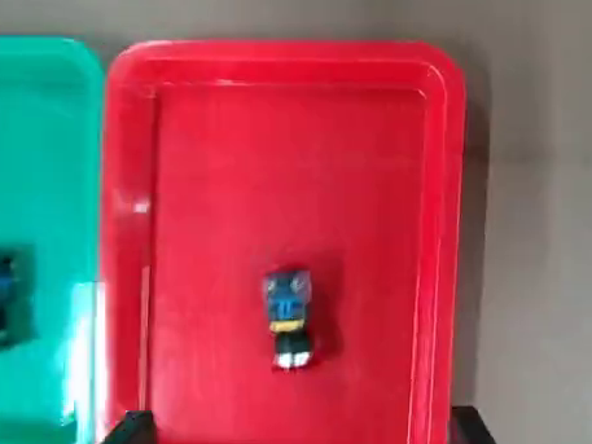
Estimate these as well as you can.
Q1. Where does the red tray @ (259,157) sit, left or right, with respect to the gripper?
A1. left

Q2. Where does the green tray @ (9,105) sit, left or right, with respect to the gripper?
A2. left

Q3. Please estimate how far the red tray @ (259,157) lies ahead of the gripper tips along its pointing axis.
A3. roughly 0.247 meters

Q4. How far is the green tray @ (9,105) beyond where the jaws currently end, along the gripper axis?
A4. roughly 0.270 meters

